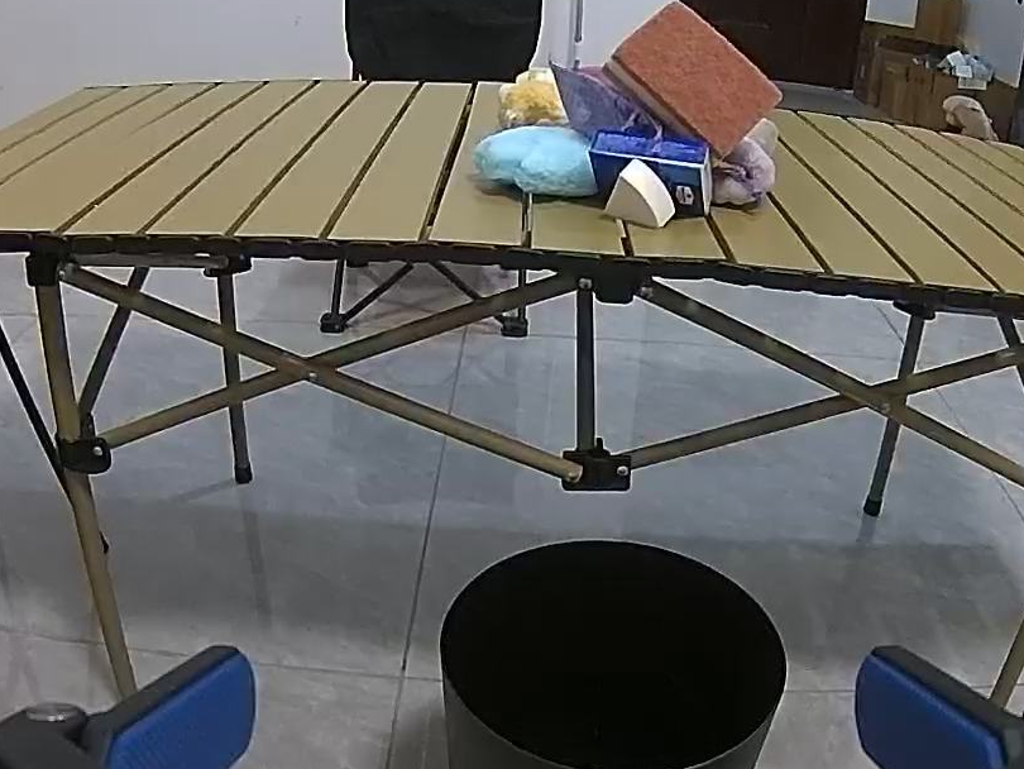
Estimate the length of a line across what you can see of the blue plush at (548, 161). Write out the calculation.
True span ≈ 7.8 cm
Edge pixels: (475, 161), (591, 161)
Span in pixels = 591 - 475 = 116 px
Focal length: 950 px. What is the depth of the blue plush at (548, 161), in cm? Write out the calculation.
Distance = focal length × true span / span in pixels = 950 × 7.8 / 116 = 63.9 cm
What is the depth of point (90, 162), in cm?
68.0
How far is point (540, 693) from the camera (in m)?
0.73
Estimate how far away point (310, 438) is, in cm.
128.4
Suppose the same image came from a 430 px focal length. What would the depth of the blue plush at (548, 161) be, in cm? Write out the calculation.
Distance = focal length × true span / span in pixels = 430 × 7.8 / 116 = 28.9 cm
